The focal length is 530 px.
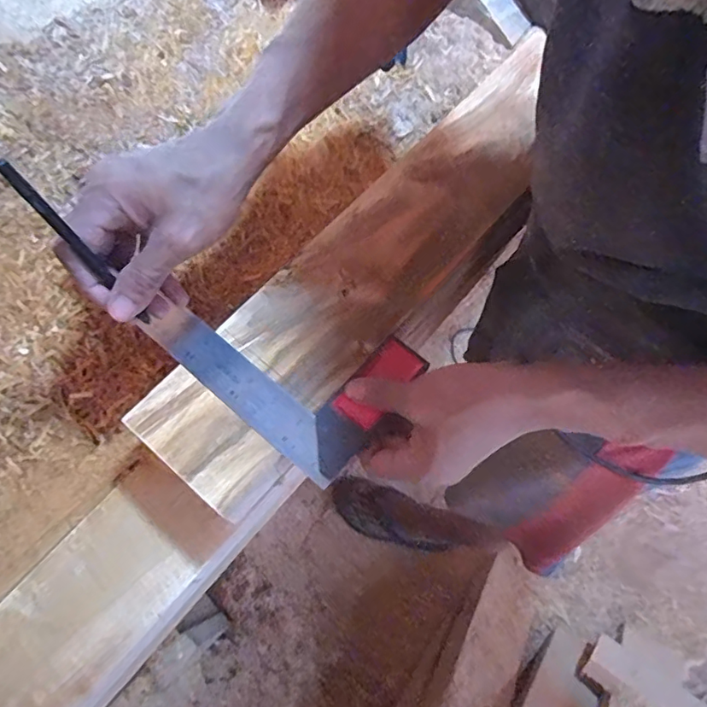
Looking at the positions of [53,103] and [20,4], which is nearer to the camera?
[53,103]

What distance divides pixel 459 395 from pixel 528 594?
37.36 inches

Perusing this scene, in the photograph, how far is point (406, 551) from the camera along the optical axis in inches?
46.36

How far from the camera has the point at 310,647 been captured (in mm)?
931

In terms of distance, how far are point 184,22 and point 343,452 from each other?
531 mm

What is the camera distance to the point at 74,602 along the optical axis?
1.456ft

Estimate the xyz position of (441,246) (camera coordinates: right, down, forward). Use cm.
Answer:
(7.6, -9.3, 46.4)

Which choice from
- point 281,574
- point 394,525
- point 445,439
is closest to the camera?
point 445,439

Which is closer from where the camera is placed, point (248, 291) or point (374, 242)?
point (374, 242)

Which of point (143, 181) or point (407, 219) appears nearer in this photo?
point (143, 181)

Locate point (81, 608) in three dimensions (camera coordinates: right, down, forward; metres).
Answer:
(-0.226, 0.211, 0.442)

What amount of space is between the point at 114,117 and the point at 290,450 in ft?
1.311

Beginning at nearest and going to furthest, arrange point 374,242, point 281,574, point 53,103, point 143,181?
point 143,181
point 374,242
point 53,103
point 281,574

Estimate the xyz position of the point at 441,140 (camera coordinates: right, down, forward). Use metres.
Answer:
(0.086, -0.207, 0.518)

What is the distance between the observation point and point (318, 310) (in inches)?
17.38

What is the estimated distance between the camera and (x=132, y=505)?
1.563 feet

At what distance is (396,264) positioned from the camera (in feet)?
1.507

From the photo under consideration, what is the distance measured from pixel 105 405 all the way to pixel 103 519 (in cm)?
10.2

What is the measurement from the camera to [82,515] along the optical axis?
1.546 ft

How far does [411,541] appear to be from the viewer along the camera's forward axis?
3.917 feet

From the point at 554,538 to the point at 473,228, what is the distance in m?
0.386

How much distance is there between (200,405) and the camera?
16.08 inches

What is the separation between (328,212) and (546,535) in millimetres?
458
